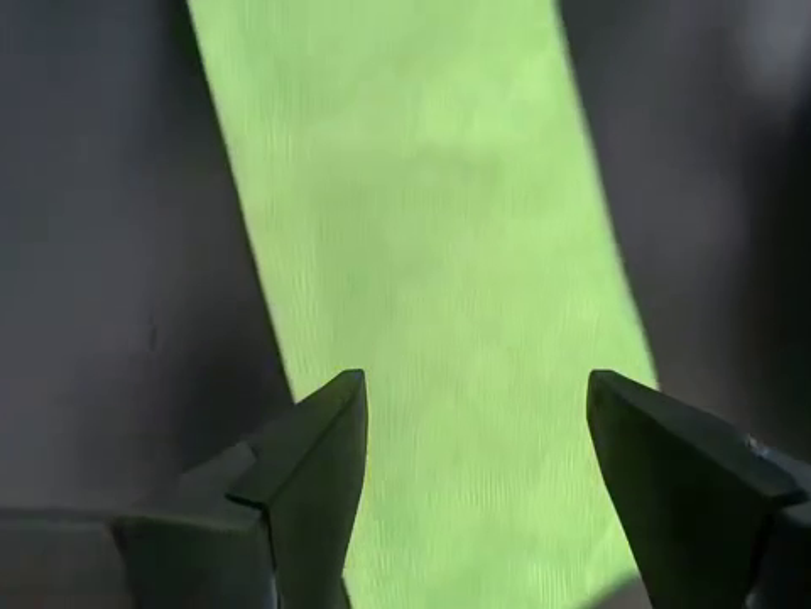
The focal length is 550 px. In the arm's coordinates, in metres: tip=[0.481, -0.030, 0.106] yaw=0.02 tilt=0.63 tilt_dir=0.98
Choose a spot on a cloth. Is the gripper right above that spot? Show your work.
Cloth: pixel (443, 279)
Where the gripper would land: (354, 399)
Offset right in the picture ≈ 0.034 m
Offset up in the picture ≈ 0.046 m
Picture right, in the arm's axes = (cos(yaw), sin(yaw)) = (cos(0.02), sin(0.02)) = (1.000, 0.020)
Picture up, in the arm's axes = (-sin(yaw), cos(yaw)) = (-0.020, 1.000)
Move = offset right · picture right + offset up · picture up = 0.034 · (1.000, 0.020) + 0.046 · (-0.020, 1.000) = (0.033, 0.047) m
Goal = tip + move = (0.481, -0.030) + (0.033, 0.047) = (0.514, 0.017) m
Distance to move = √(0.033² + 0.047²) = 0.057 m
Lined up (within 0.02 m)? 0.057 ≥ 0.02, so no
